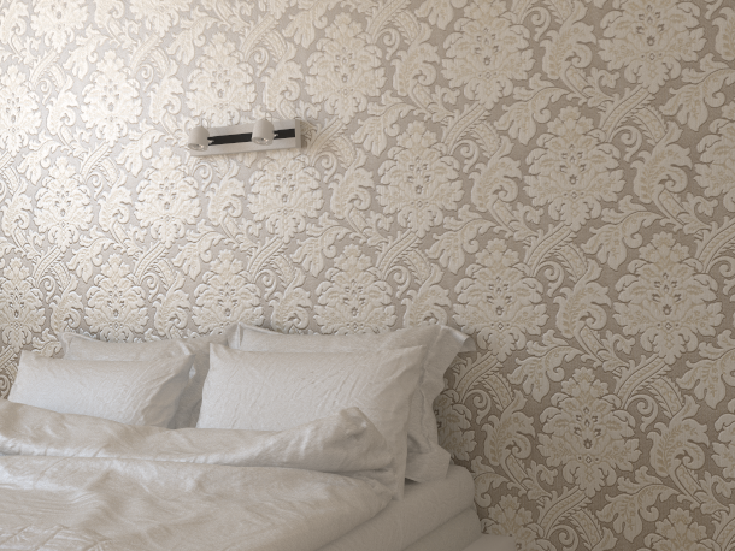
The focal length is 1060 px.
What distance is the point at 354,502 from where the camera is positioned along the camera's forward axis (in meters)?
1.98

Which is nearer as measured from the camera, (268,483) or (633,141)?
(268,483)

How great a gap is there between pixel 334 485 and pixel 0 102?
5.80ft

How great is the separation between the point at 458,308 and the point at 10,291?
141cm

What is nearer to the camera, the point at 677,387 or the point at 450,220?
the point at 677,387

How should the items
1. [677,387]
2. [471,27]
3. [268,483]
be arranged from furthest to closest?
[471,27], [677,387], [268,483]

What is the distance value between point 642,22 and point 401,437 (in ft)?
3.37

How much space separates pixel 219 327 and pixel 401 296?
0.53 meters

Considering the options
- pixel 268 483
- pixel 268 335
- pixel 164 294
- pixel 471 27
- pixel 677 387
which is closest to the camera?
pixel 268 483

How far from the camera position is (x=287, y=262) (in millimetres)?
2699

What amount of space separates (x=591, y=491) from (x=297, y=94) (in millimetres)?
1174

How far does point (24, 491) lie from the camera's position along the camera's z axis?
84.1 inches

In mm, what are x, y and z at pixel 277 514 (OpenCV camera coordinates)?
(-154, 405, 1854)

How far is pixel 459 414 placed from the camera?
2.51 meters

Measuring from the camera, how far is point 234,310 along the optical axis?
9.10 feet

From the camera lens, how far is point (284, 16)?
2.67 m

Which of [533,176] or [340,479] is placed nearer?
[340,479]

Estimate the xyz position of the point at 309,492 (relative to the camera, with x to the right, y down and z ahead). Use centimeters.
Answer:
(-11, 39, 198)

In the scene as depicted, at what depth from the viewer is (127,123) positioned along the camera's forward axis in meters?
2.91

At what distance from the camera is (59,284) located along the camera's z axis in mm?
3036

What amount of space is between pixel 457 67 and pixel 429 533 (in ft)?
3.42

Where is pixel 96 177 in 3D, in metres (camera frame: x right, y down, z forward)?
(-0.76, -0.28, 2.96)

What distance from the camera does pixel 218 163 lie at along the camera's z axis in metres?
2.78
